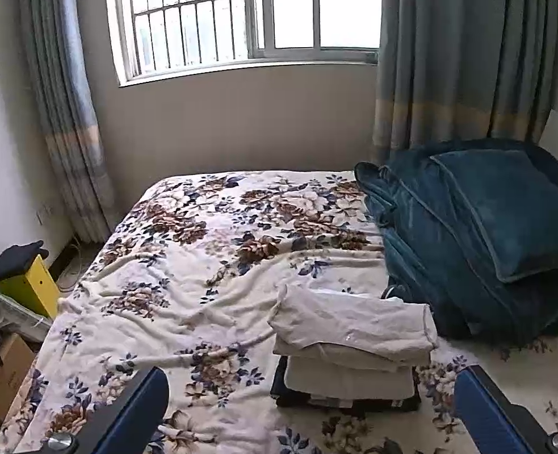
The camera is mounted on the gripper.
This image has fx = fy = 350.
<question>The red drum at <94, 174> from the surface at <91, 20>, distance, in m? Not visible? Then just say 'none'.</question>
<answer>none</answer>
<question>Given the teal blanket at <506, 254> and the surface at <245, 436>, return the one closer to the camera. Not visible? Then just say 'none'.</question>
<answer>the surface at <245, 436></answer>
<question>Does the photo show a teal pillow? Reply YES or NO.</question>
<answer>YES</answer>
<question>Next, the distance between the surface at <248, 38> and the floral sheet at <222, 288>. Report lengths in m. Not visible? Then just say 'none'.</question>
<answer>1.43 m</answer>
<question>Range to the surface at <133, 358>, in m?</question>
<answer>0.86 m</answer>
